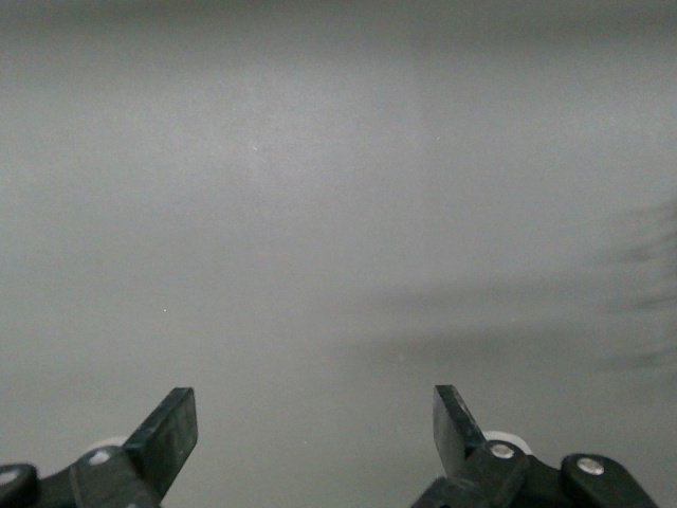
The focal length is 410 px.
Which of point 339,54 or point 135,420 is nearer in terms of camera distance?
point 339,54

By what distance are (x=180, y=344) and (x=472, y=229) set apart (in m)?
0.424

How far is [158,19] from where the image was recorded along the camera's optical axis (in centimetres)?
50.6

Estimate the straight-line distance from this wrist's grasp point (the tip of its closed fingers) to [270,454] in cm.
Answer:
48.3

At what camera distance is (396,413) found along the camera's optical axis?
1.866 feet

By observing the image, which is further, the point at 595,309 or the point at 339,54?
the point at 595,309

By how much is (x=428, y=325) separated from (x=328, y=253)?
0.165 meters

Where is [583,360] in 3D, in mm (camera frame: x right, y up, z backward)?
(326, -137, -549)

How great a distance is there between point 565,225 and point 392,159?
0.238 m

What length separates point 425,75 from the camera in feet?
1.656

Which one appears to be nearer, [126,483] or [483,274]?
[126,483]

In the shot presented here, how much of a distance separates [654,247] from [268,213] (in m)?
0.502

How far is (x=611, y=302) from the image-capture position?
53.7 cm

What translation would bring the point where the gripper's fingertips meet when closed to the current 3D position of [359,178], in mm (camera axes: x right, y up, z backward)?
(33, 165, -361)

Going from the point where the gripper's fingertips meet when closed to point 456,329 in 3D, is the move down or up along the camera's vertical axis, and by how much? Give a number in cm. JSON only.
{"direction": "down", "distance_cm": 3.3}

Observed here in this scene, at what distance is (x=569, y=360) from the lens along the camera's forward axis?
55.0 cm

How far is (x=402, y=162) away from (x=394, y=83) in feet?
0.320

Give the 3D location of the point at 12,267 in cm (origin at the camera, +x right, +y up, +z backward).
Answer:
(-45.3, -1.2, -55.8)

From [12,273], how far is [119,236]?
0.163m

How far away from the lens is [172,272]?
0.551 metres

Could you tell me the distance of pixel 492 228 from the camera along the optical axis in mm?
528

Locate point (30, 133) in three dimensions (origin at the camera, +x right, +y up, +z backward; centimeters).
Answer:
(-40.7, 16.3, -53.1)

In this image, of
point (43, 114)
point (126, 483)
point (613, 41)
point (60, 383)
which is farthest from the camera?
point (60, 383)

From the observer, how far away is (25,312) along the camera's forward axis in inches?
22.31

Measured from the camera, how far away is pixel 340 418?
1.880 ft

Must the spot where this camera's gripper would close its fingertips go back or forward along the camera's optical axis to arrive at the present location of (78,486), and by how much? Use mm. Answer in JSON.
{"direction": "back", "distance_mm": 69}

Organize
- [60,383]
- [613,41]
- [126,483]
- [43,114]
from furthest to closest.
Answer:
[60,383] → [43,114] → [613,41] → [126,483]
